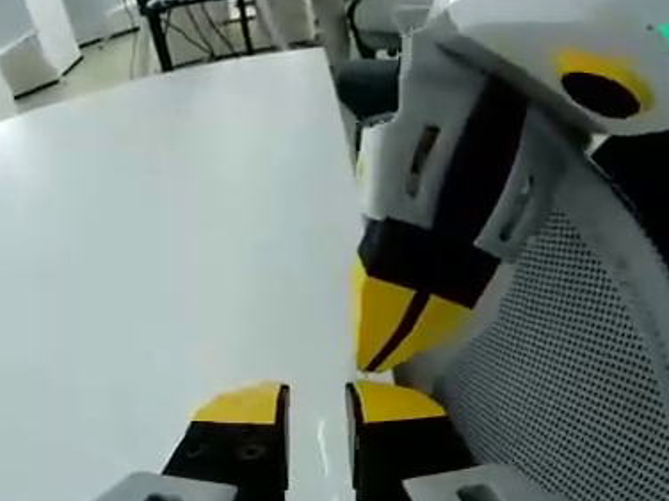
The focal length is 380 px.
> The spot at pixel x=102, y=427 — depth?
Approximately 9.5 in
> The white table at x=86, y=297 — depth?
Approximately 12.7 in
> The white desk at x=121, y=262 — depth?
Approximately 13.9 in
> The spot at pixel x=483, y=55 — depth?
Approximately 3.7 in
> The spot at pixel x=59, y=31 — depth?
Approximately 114.4 in
